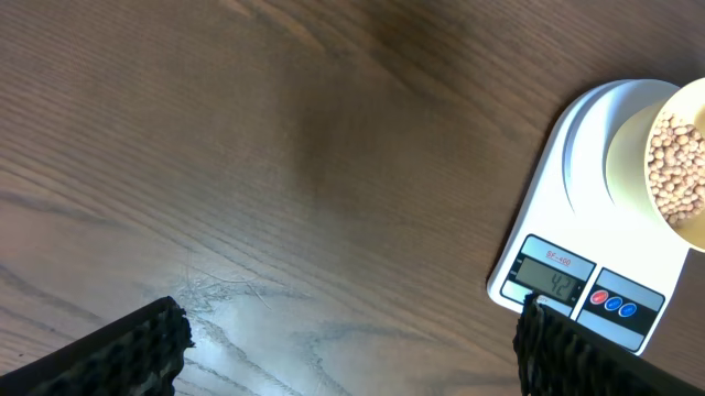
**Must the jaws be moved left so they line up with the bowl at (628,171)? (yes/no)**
no

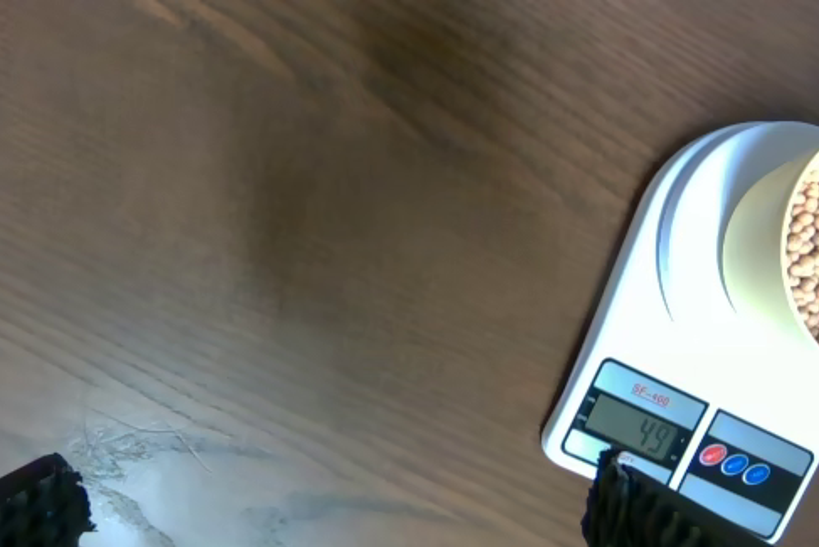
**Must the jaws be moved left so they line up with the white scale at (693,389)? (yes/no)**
no

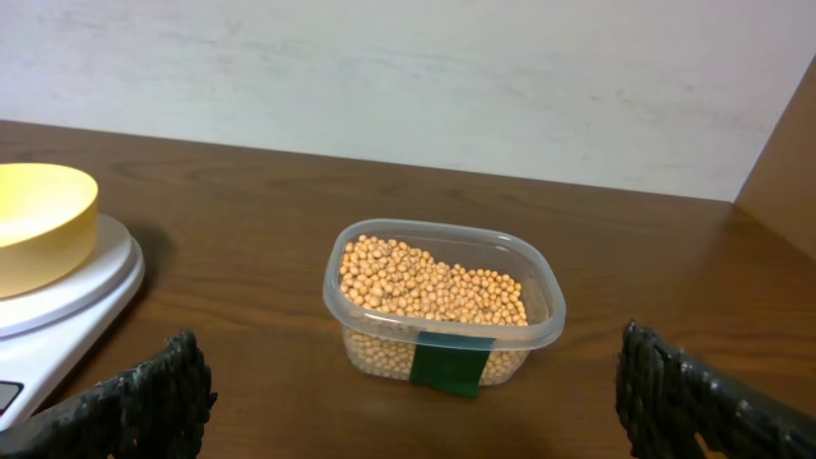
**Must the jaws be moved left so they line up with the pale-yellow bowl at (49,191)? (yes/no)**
yes

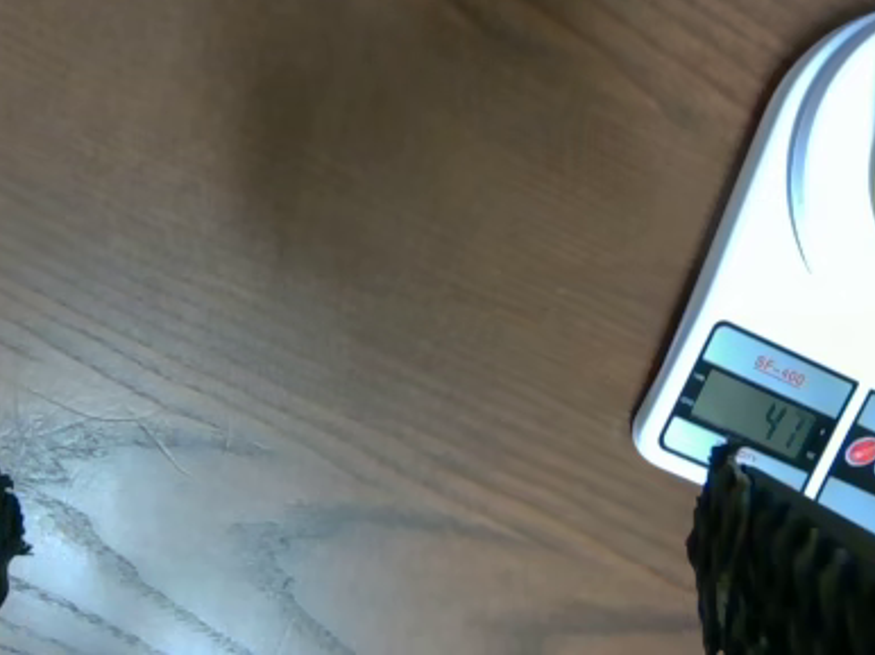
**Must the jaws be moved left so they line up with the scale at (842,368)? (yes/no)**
no

